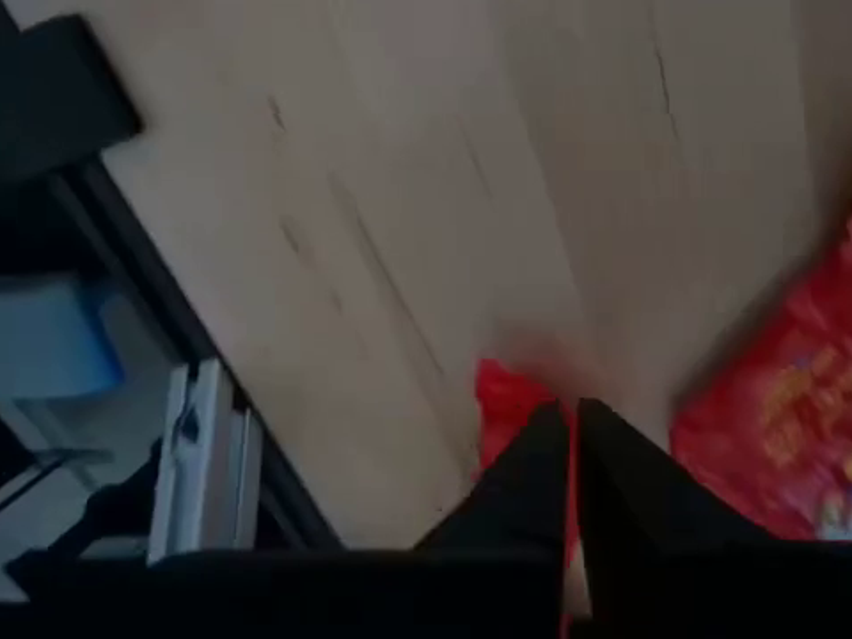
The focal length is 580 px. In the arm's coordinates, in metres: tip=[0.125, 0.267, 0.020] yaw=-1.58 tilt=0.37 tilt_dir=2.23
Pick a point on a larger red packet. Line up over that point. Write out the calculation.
Larger red packet: pixel (801, 428)
Where the gripper would land: (579, 367)
Error right in the image ~ 0.044 m
Error up in the image ~ -0.001 m
Image right, in the arm's axes = (cos(yaw), sin(yaw)) = (cos(-1.58), sin(-1.58)) = (-0.009, -1.000)
Image up, in the arm's axes = (-sin(yaw), cos(yaw)) = (1.000, -0.009)
Move = error right * image right + error up * image up = 0.044 * (-0.009, -1.000) + (-0.001) * (1.000, -0.009) = (-0.001, -0.044) m
New position = tip + move = (0.125, 0.267) + (-0.001, -0.044) = (0.124, 0.223) m
Distance to move = sqrt((-0.001)**2 + (-0.044)**2) = 0.044 m
Already lined up (within 0.02 m)? 0.044 >= 0.02, so no
